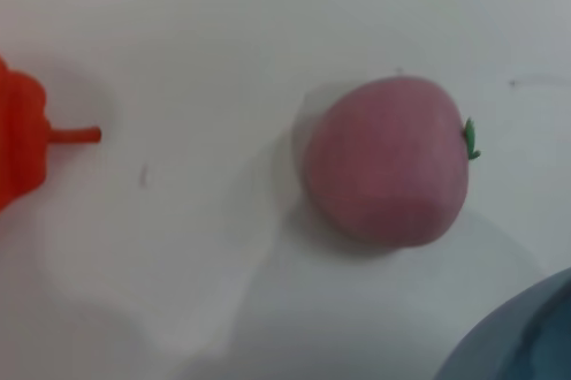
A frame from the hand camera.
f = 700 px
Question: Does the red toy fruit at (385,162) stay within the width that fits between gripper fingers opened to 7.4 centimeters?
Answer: Yes.

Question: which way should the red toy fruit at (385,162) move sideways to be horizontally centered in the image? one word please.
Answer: left

